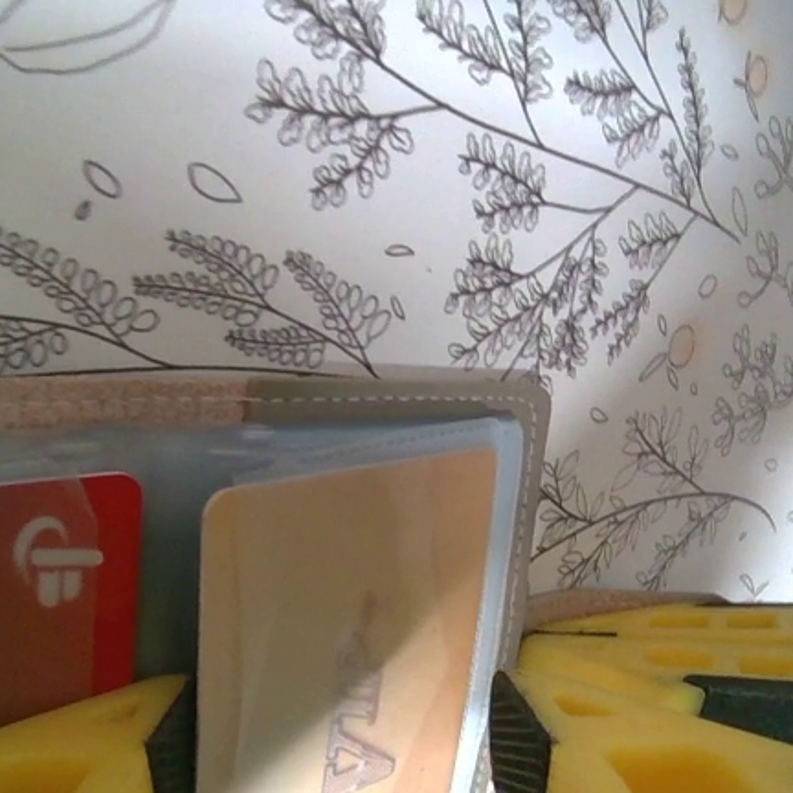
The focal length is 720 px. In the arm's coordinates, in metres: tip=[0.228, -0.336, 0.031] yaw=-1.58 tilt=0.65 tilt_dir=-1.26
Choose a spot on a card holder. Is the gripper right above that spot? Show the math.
Card holder: pixel (384, 391)
Where the gripper would land: (339, 694)
Gap right in the picture ≈ 0.018 m
Gap up in the picture ≈ 0.037 m
Picture right, in the arm's axes = (cos(yaw), sin(yaw)) = (cos(-1.58), sin(-1.58)) = (-0.009, -1.000)
Picture up, in the arm's axes = (-sin(yaw), cos(yaw)) = (1.000, -0.009)
Move = gap right * picture right + gap up * picture up = 0.018 * (-0.009, -1.000) + 0.037 * (1.000, -0.009) = (0.037, -0.018) m
Target = tip + move = (0.228, -0.336) + (0.037, -0.018) = (0.265, -0.354) m
Distance to move = sqrt(0.037^2 + (-0.018)^2) = 0.041 m
Lined up (within 0.02 m)? 0.041 >= 0.02, so no
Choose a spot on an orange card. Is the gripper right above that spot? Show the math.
Orange card: pixel (351, 588)
Where the gripper would land: (339, 694)
Gap right in the picture ≈ 0.002 m
Gap up in the picture ≈ 0.015 m
Picture right, in the arm's axes = (cos(yaw), sin(yaw)) = (cos(-1.58), sin(-1.58)) = (-0.009, -1.000)
Picture up, in the arm's axes = (-sin(yaw), cos(yaw)) = (1.000, -0.009)
Move = gap right * picture right + gap up * picture up = 0.002 * (-0.009, -1.000) + 0.015 * (1.000, -0.009) = (0.015, -0.002) m
Target = tip + move = (0.228, -0.336) + (0.015, -0.002) = (0.243, -0.338) m
Distance to move = sqrt(0.015^2 + (-0.002)^2) = 0.015 m
Lined up (within 0.02 m)? 0.015 < 0.02, so yes
